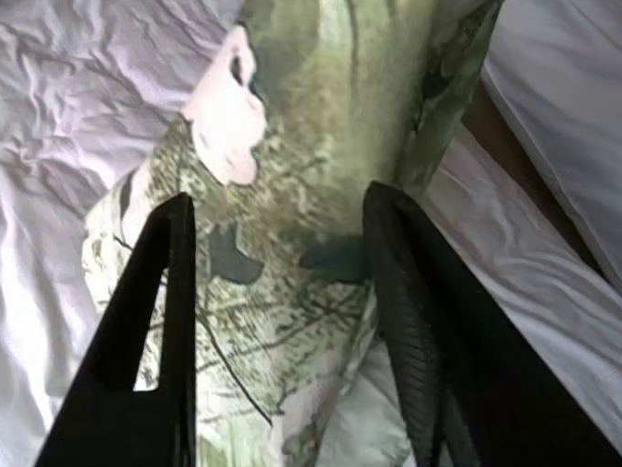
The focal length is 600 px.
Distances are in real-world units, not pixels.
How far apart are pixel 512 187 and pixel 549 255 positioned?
4.52 inches

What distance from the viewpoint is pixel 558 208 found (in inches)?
57.25

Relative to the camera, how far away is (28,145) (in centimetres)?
64.1

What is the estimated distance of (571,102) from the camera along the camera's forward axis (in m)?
1.33

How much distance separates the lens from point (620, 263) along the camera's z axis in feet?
4.58

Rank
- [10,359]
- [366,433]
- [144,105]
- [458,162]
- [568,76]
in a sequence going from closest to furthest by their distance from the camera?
[10,359] → [366,433] → [144,105] → [458,162] → [568,76]

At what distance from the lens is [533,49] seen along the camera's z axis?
1.34m

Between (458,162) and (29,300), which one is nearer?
(29,300)

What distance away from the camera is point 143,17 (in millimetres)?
814

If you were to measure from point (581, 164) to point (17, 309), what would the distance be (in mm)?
1217

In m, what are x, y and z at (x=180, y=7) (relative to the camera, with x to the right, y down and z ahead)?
(-0.193, -0.333, 0.856)

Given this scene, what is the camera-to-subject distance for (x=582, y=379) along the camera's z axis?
29.53 inches

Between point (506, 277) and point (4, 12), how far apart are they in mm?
736

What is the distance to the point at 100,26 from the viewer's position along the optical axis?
0.78m

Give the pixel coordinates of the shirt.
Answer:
[318,78]

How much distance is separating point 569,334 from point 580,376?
2.06 inches

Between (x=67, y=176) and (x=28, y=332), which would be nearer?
(x=28, y=332)

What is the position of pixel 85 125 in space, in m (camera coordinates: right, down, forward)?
(-0.271, -0.130, 0.681)
